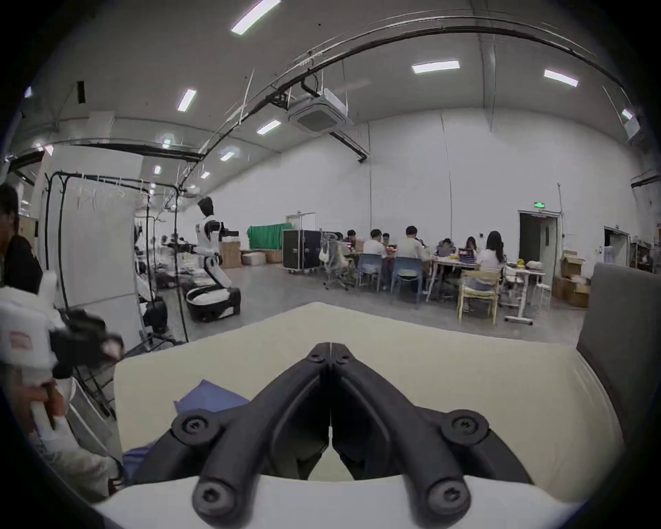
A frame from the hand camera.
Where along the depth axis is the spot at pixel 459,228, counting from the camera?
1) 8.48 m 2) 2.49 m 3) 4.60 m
3
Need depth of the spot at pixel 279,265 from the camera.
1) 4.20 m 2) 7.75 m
2
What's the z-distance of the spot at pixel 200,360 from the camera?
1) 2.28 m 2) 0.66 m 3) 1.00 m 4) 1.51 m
2
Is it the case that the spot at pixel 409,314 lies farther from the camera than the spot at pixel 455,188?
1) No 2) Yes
1
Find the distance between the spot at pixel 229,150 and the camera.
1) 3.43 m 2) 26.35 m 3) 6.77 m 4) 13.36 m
3
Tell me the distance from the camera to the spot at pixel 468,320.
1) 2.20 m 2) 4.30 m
1
